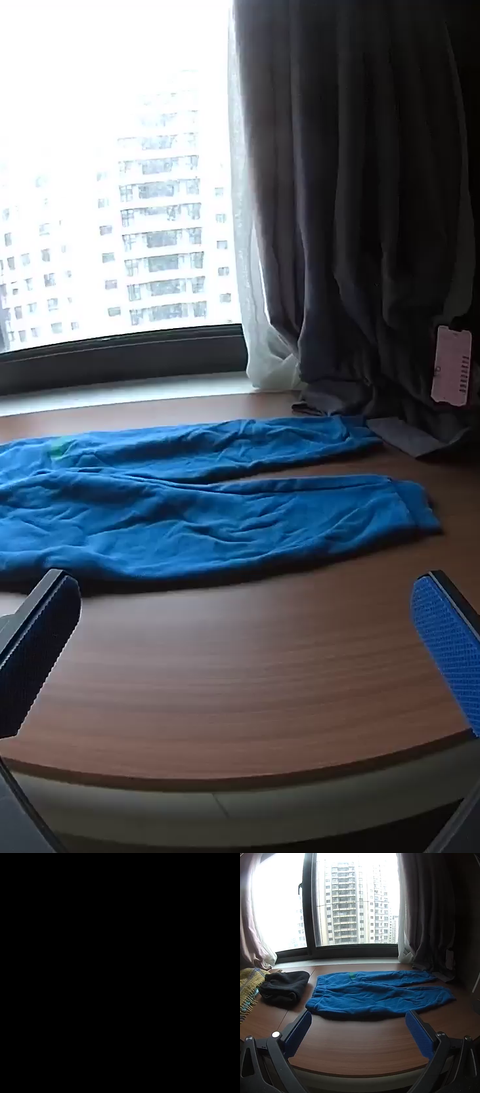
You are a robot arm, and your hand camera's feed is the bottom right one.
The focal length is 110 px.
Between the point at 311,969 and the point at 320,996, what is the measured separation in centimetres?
33.3

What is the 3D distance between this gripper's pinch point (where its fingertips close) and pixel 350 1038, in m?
0.190

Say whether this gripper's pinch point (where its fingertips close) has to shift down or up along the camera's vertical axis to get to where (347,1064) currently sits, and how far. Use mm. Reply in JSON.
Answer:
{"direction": "down", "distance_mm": 167}

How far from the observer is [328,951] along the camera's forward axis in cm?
79.7

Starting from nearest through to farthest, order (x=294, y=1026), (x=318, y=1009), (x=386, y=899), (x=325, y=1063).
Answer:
(x=294, y=1026) → (x=325, y=1063) → (x=318, y=1009) → (x=386, y=899)

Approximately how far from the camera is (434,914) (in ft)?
1.357

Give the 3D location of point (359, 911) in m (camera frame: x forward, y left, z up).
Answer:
(0.712, 0.002, 0.431)

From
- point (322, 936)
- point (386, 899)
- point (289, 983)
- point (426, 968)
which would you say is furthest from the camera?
point (322, 936)

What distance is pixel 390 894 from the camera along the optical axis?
640 millimetres

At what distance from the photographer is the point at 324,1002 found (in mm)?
376

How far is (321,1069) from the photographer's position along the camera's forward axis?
17.9cm

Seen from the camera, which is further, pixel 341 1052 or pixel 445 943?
pixel 445 943

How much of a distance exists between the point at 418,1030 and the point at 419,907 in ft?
1.981

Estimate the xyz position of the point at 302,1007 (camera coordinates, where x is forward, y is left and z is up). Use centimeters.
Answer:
(36.8, 21.2, -12.7)

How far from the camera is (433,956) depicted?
0.560 metres

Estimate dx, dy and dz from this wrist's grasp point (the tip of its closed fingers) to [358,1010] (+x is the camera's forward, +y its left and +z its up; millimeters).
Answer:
(196, 4, -69)

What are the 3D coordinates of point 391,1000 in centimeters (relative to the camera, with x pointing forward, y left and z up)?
(38.2, -11.2, -9.6)

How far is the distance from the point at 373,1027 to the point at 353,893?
0.791 meters

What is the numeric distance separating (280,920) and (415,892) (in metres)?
1.001

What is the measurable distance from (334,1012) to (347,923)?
638 millimetres

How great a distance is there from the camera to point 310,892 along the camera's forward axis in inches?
23.41

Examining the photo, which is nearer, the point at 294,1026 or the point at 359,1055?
the point at 294,1026

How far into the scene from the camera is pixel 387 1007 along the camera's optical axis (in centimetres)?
35.6

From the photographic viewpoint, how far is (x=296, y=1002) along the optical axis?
38.8 cm

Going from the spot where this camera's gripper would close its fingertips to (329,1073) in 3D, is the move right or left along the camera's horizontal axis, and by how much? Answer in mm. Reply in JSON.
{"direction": "left", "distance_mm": 67}

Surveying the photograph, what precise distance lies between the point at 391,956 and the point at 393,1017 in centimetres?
56.8

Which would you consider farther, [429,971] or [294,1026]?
[429,971]
